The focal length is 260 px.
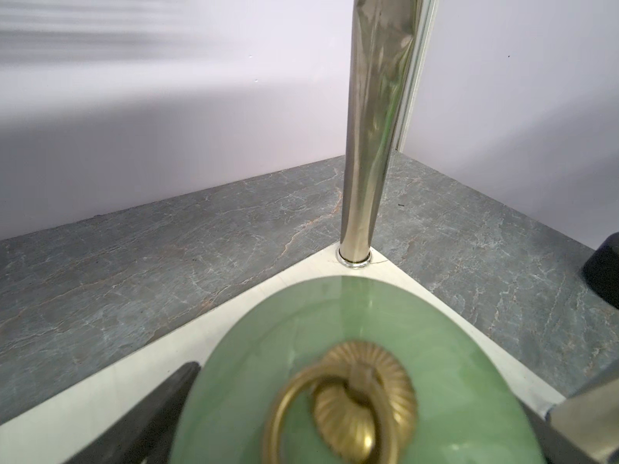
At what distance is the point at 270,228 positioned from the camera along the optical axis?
0.351 m

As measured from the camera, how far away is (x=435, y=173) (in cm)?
49.9

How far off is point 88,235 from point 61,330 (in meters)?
0.132

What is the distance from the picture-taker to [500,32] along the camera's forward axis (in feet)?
1.288

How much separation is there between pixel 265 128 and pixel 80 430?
42.2 centimetres

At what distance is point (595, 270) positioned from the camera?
285 mm

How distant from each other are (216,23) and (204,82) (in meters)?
0.071

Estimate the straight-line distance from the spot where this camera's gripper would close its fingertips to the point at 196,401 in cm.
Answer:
4.8

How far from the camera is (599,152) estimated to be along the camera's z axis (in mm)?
340

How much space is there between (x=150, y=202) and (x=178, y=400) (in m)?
0.397

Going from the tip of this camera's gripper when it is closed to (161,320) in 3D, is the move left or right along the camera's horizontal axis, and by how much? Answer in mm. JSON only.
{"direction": "left", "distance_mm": 139}

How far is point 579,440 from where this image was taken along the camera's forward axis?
0.114 meters

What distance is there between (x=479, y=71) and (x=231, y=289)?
51.2 centimetres

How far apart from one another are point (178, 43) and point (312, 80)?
216mm

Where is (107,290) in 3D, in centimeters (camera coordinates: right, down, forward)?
(-19.9, 5.4, 27.0)

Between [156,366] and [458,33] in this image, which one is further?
[458,33]

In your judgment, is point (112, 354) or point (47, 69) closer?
point (112, 354)

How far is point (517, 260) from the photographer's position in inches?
12.52

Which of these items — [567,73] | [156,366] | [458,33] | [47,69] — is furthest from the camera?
[458,33]

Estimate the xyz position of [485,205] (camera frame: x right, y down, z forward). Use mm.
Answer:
(291, -41, 414)

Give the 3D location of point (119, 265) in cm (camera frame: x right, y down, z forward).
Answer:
(-20.4, 3.4, 29.4)

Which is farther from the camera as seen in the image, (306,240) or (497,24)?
(497,24)

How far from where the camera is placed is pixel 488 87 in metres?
0.425

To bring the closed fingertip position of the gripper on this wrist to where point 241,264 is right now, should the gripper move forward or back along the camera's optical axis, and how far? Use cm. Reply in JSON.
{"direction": "forward", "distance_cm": 20.4}

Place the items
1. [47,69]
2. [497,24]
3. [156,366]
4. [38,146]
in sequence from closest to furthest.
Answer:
1. [156,366]
2. [47,69]
3. [38,146]
4. [497,24]

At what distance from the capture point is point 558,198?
0.389 meters

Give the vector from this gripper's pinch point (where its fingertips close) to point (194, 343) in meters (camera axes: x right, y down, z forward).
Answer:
(-0.073, 0.012, 0.063)
